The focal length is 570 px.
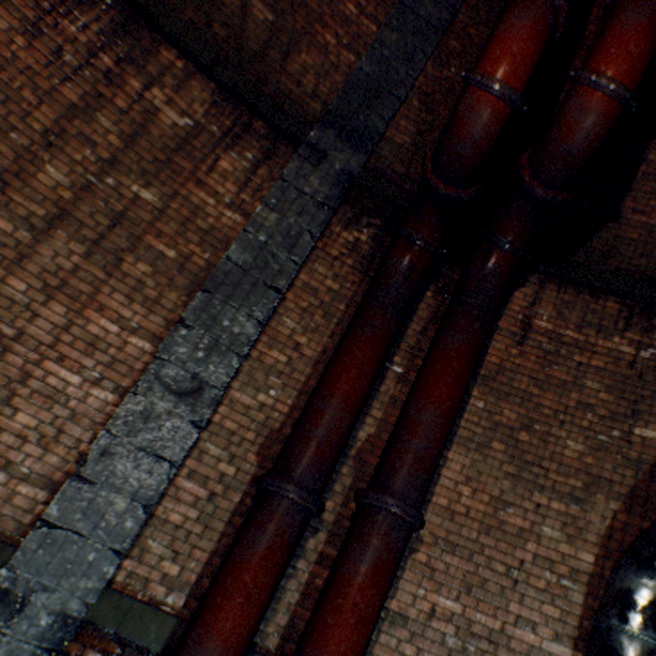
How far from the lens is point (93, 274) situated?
5.56m

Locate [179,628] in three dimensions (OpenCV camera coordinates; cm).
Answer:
(-114, 239, 467)

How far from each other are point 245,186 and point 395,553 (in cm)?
406

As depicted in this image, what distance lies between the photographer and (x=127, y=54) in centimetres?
618

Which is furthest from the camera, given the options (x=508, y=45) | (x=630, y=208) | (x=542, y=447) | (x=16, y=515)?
(x=630, y=208)

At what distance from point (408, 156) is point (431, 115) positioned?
2.41 feet

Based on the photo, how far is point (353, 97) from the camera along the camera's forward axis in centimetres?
697

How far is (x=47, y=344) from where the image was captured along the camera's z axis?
526 cm

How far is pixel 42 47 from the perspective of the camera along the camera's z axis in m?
5.76

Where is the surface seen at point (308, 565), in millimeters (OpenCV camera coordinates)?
(-144, 2102, 5030)

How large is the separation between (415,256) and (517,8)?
90.4 inches

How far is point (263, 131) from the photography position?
6.68 m

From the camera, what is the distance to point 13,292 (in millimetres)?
5263

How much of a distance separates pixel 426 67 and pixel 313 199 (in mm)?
2681

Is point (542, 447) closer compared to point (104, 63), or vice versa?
point (542, 447)

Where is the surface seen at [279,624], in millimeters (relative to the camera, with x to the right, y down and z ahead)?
(-377, 2502, 4814)

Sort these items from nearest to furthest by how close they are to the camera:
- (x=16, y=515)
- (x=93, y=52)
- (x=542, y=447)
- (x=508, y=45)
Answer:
(x=508, y=45), (x=16, y=515), (x=542, y=447), (x=93, y=52)

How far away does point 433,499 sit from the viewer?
528 centimetres

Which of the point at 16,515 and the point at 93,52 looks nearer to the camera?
the point at 16,515

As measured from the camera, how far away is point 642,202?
22.0ft

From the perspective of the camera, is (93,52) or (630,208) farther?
(630,208)

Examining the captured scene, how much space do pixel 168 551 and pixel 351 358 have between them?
224 centimetres

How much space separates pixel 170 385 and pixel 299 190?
8.19ft
